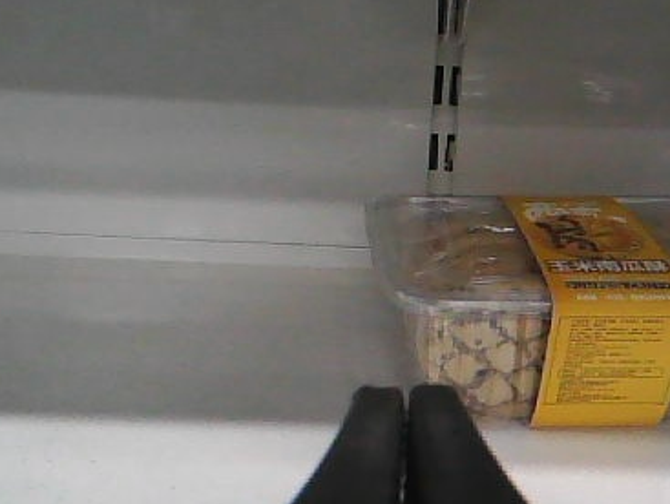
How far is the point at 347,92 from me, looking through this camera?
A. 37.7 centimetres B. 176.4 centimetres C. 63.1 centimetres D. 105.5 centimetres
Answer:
C. 63.1 centimetres
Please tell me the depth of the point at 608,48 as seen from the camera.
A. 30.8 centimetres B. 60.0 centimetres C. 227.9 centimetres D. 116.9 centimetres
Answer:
B. 60.0 centimetres
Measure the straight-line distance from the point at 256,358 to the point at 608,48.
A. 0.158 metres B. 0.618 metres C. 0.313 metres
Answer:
C. 0.313 metres
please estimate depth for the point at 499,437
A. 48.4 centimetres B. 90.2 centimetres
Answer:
A. 48.4 centimetres
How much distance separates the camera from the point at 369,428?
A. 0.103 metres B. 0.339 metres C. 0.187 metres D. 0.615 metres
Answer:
A. 0.103 metres
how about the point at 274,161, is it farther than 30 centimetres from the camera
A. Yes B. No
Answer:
A. Yes
